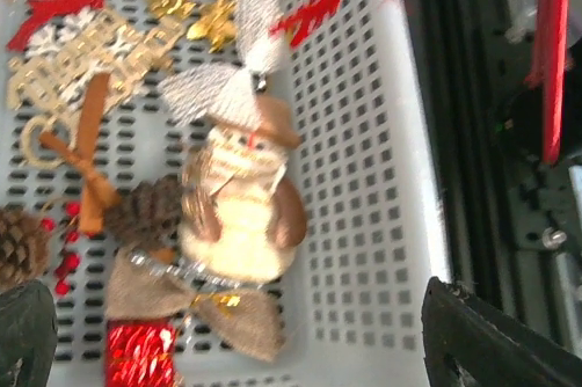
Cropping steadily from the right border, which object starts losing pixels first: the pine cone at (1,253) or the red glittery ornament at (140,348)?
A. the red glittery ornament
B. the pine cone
A.
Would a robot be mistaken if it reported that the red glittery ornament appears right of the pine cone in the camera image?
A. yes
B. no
B.
